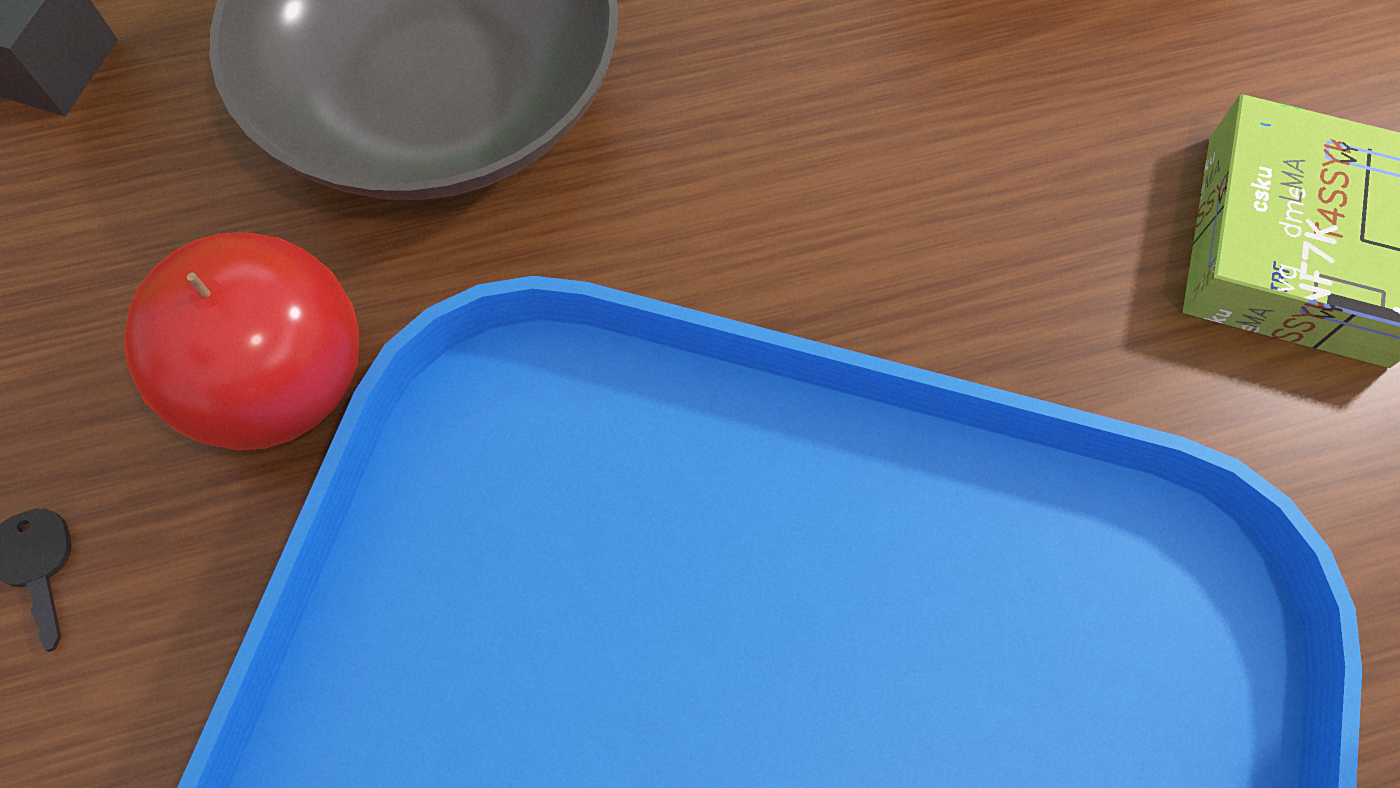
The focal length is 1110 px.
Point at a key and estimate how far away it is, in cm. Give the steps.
Pixel: (36, 563)
Endpoints: (35, 509), (35, 623)
Span in pixels = 623 - 509 = 114 px
True span ~ 3.6 cm
Distance from the camera = focal length * true span / span in pixels = 1110 * 3.6 / 114 = 35.1 cm
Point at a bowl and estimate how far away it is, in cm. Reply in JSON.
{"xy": [409, 86], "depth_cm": 41.8}
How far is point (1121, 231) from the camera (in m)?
0.401
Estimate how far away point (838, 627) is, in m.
0.341
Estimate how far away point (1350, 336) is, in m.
0.370
